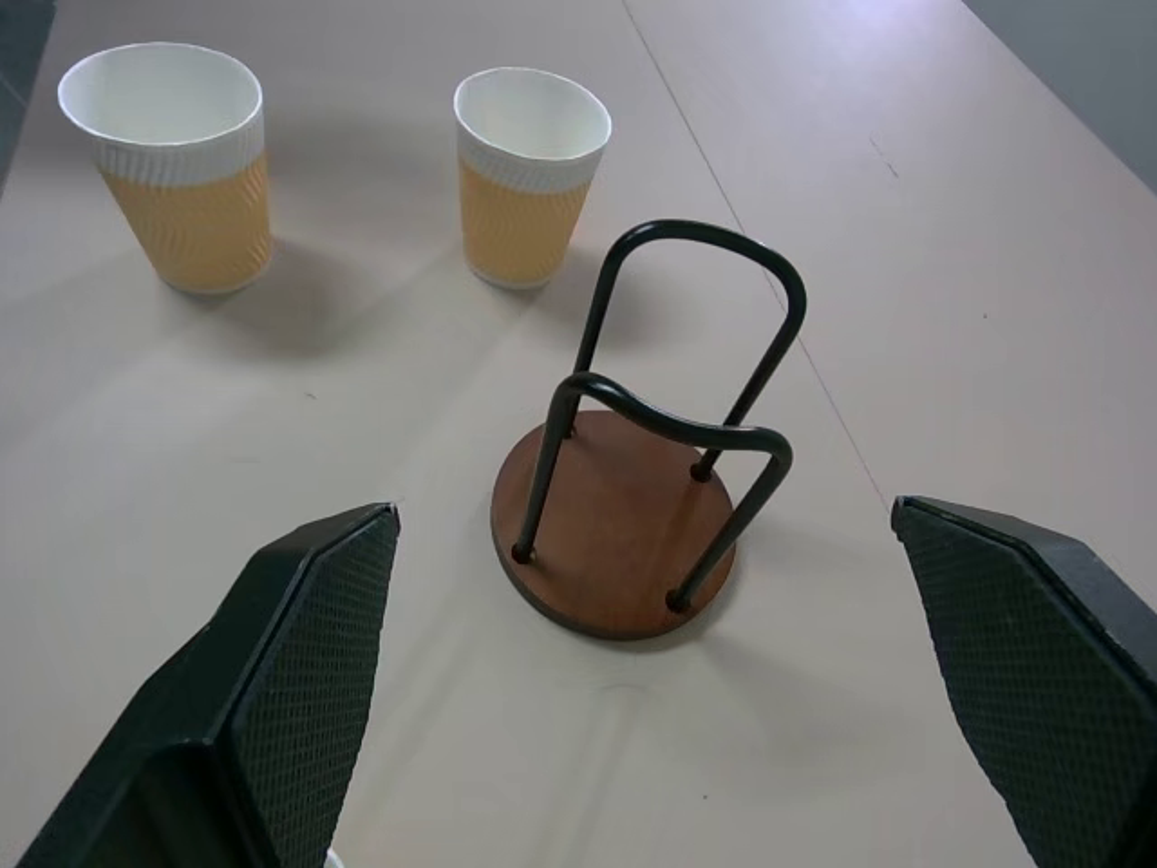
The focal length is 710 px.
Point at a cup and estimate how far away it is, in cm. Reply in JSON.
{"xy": [170, 118], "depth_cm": 30.9}
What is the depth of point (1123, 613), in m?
0.067
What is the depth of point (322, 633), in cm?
7.5
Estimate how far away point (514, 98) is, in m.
0.350
